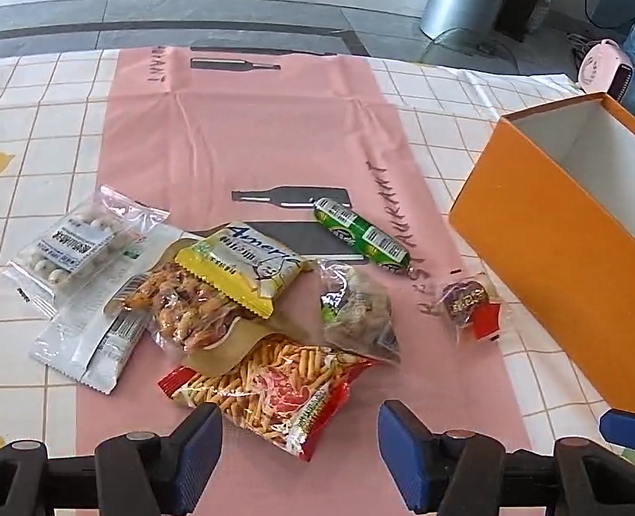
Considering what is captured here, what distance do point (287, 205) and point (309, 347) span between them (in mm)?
158

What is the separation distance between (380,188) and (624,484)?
39.8 centimetres

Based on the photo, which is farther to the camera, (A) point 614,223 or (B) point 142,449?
(A) point 614,223

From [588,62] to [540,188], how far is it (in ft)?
5.792

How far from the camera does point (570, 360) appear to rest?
38.3cm

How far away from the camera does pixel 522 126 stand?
405 mm

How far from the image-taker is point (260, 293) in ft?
1.042

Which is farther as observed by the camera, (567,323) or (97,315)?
(567,323)

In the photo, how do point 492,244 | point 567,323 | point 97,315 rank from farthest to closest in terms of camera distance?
point 492,244, point 567,323, point 97,315

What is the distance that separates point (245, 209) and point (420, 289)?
0.492 feet

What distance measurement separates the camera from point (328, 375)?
0.919 ft

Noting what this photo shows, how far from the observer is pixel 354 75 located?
582 millimetres

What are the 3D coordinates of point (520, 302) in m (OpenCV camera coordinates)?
(0.167, 0.035, 0.410)

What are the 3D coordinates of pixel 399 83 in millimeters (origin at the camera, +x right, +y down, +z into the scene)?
(98, -207, 594)

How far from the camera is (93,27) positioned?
1.347 meters

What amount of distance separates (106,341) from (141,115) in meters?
0.247

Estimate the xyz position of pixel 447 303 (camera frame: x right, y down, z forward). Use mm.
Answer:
(93, 32, 366)

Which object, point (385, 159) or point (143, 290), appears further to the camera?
point (385, 159)

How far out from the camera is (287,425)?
25.8 cm

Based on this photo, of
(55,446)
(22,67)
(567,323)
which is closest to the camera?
(55,446)

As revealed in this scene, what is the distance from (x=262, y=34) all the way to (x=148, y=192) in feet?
4.053

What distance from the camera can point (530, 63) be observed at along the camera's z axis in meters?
1.802

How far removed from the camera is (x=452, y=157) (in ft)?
1.712
